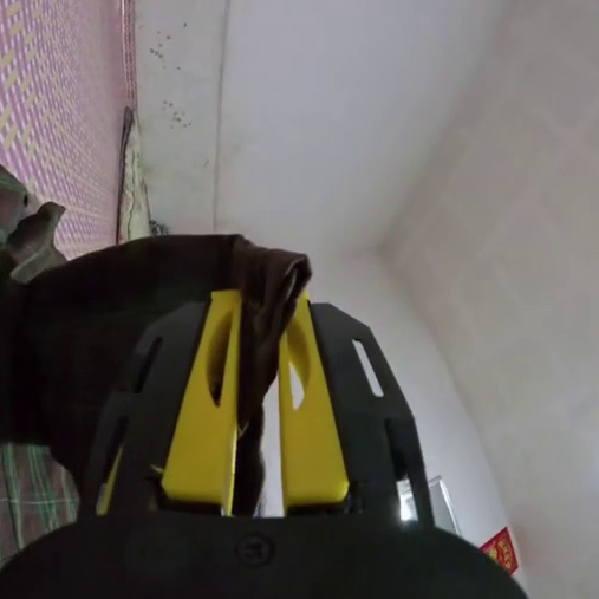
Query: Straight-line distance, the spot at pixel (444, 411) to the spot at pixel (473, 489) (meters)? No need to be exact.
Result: 0.7 m
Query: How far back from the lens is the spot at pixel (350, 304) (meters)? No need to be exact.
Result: 2.8 m
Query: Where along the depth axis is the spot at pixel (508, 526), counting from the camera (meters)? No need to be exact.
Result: 2.1 m
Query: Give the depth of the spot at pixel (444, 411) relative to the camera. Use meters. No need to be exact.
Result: 2.5 m
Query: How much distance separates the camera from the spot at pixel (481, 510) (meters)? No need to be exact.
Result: 2.2 m
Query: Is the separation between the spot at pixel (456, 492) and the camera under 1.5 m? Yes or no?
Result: no
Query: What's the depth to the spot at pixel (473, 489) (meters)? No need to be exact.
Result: 2.2 m
